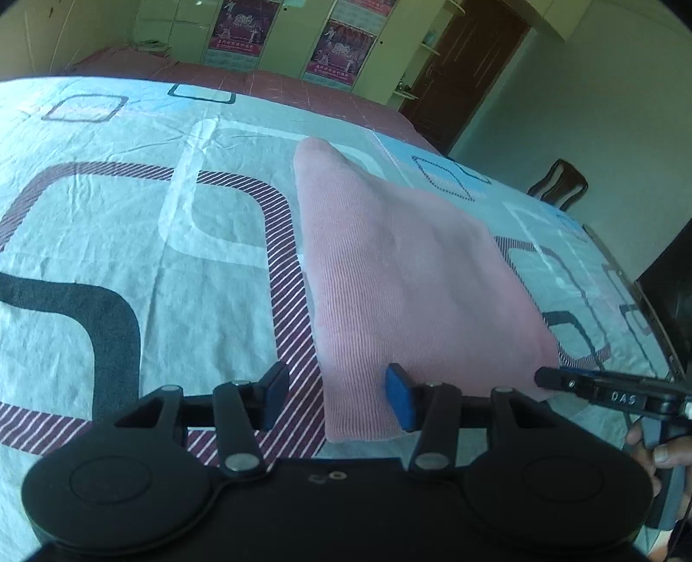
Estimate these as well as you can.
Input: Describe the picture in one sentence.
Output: A folded pink ribbed garment lies on a pale blue patterned sheet in front of a black gripper, with a chair, a brown door and posters in the background.
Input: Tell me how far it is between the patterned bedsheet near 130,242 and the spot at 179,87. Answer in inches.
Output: 14.2 inches.
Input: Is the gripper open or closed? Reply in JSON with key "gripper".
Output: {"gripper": "open"}
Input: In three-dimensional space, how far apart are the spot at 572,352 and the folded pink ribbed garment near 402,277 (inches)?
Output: 11.9 inches.
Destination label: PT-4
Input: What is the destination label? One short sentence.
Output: The destination label is PT-4.
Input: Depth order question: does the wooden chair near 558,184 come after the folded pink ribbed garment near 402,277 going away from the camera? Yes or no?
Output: Yes.
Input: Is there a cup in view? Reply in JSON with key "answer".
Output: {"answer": "no"}
